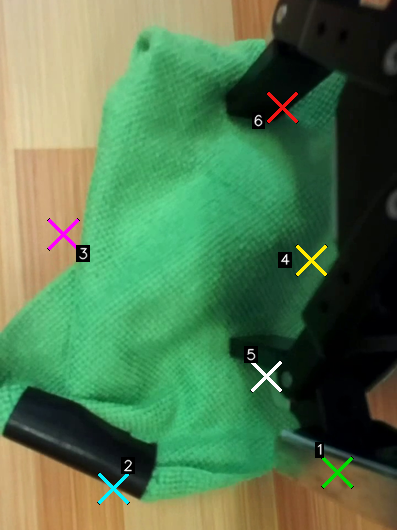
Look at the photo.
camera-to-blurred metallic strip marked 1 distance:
8.8 centimetres
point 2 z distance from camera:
14.8 centimetres
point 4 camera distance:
16.1 centimetres
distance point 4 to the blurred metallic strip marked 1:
8.8 centimetres
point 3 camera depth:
15.6 centimetres
